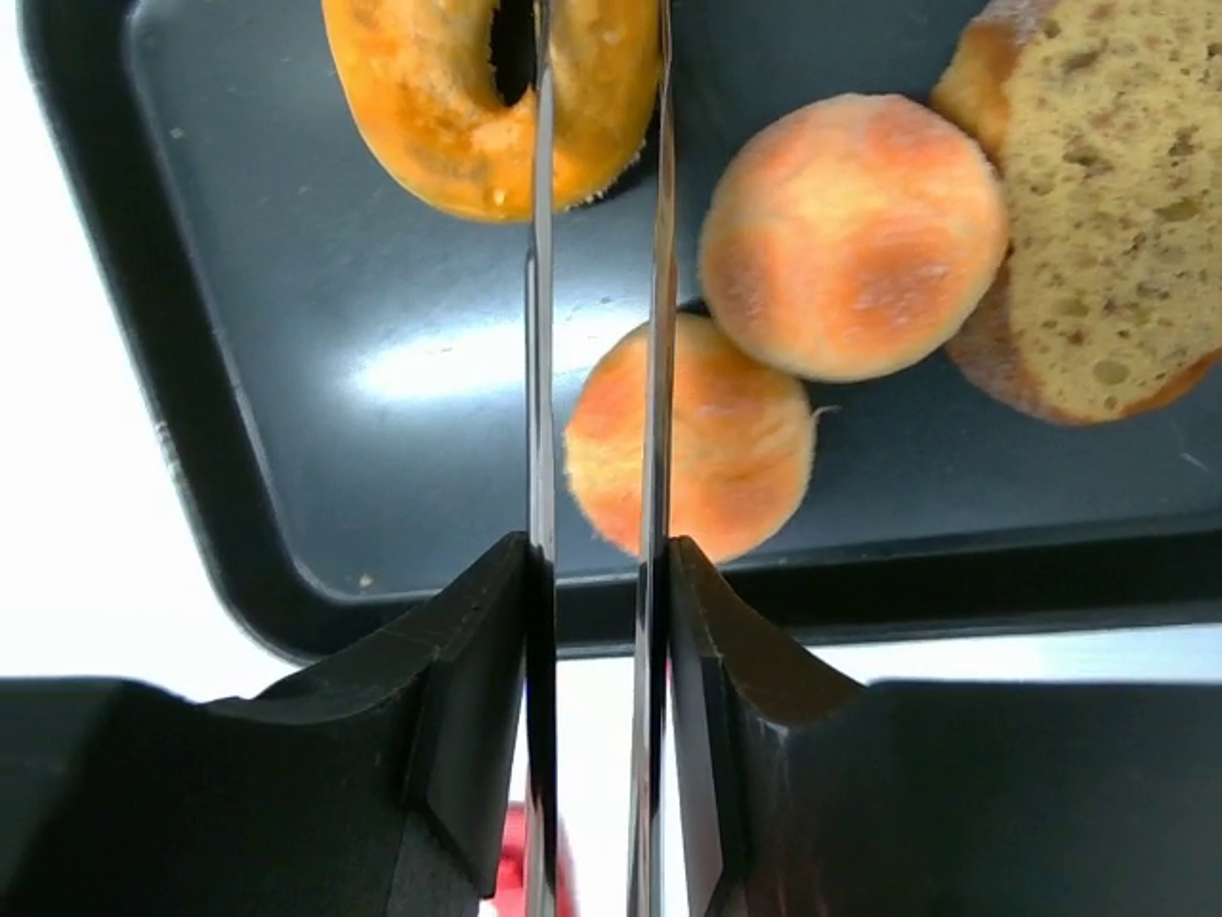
Width of the bread at (854, 230) please. -> Roughly 63 mm
Tell me the distance from the camera to the bread at (854, 230). -> Roughly 156 mm
